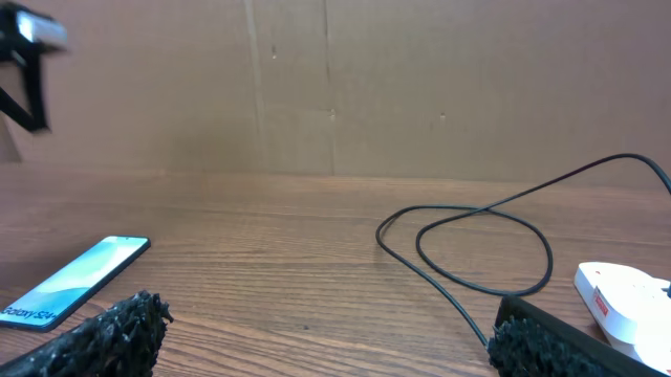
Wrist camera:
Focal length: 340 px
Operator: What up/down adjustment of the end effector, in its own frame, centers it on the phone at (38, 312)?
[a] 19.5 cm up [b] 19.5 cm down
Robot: [b] 19.5 cm down
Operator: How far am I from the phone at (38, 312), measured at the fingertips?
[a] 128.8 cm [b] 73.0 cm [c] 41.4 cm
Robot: [c] 41.4 cm
